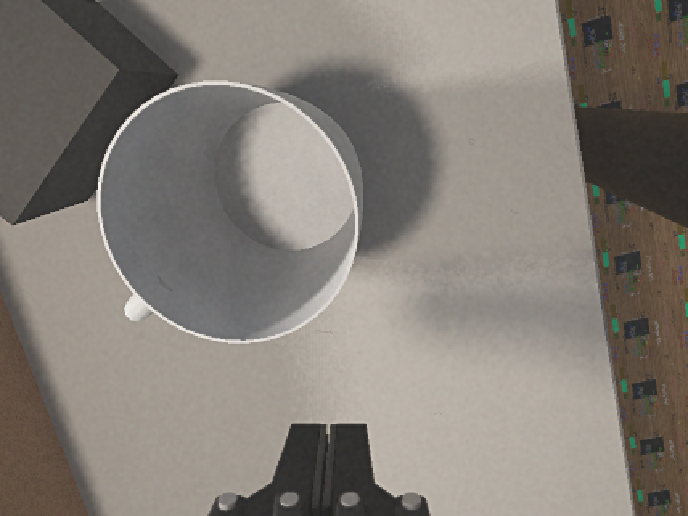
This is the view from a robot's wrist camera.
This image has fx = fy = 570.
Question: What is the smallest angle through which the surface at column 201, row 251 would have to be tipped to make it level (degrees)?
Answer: 86

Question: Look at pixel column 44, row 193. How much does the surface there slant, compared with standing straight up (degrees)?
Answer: 1

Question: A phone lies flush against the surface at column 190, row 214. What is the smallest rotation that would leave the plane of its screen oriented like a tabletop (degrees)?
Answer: 85

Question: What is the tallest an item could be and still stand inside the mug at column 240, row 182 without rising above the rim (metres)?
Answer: 0.104

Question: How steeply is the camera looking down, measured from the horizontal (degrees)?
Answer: 74

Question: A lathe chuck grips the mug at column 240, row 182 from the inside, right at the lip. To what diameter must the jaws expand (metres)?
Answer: 0.086

